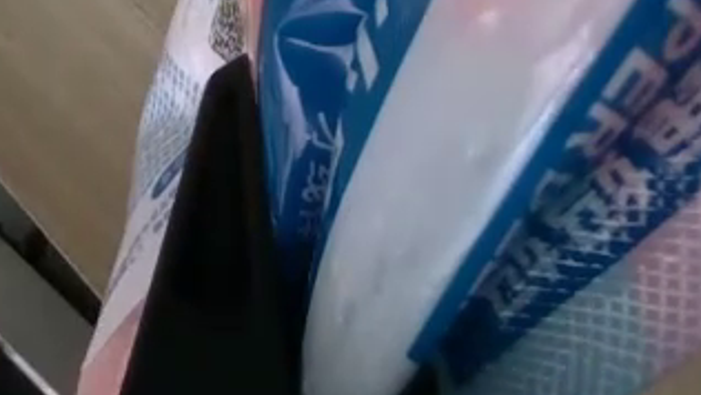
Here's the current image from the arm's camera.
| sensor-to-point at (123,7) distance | 44.5 cm. |
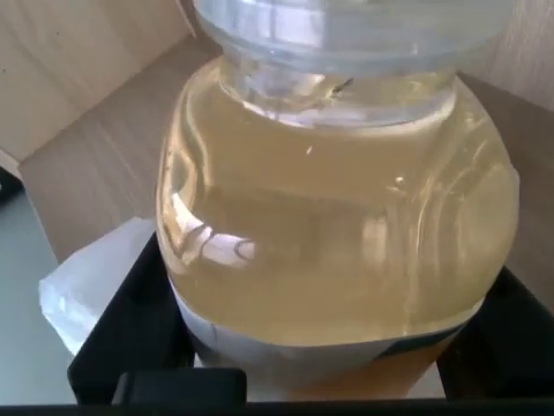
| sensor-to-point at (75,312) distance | 25.8 cm. |
